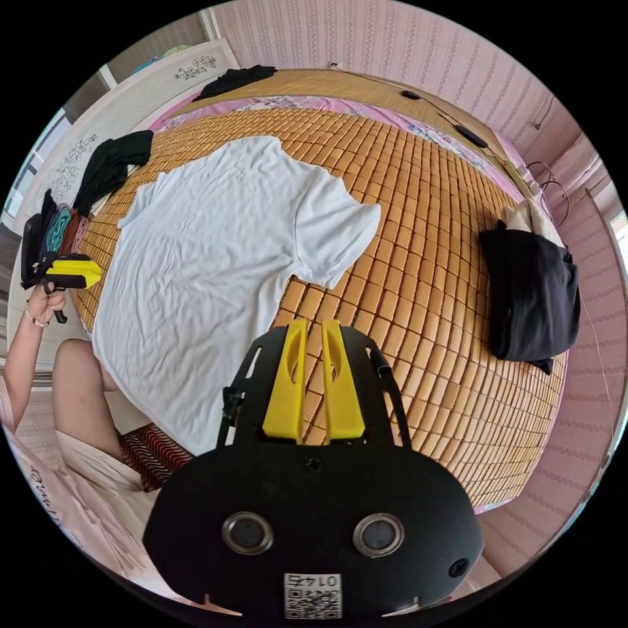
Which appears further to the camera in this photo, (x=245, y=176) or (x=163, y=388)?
(x=245, y=176)

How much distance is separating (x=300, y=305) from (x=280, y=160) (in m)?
0.30

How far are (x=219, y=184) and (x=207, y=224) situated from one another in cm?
10.5

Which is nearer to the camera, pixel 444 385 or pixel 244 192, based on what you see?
pixel 444 385

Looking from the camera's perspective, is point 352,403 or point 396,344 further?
point 396,344

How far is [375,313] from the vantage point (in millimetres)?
226

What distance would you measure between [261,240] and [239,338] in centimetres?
14.3

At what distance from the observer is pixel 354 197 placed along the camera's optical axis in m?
0.26

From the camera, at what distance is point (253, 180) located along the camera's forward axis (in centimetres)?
27.3

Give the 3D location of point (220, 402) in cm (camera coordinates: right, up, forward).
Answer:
(-12.5, -11.2, 21.7)

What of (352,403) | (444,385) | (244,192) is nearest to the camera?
(352,403)

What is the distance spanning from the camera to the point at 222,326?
227mm

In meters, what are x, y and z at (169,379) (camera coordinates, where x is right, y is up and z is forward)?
(-0.214, -0.088, 0.218)

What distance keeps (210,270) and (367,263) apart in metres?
0.23

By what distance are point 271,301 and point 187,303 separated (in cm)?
13.3

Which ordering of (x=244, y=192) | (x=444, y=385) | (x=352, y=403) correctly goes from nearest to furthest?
(x=352, y=403) < (x=444, y=385) < (x=244, y=192)

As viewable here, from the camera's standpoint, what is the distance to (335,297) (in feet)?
0.76

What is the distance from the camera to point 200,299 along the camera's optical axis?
0.772 ft

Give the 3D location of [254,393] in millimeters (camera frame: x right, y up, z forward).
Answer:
(-24, -30, 70)

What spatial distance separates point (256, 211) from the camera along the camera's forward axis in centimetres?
26.0

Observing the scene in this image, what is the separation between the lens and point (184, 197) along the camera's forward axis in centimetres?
28.1

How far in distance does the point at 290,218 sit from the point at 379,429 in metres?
0.28

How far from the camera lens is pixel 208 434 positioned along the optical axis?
205 mm
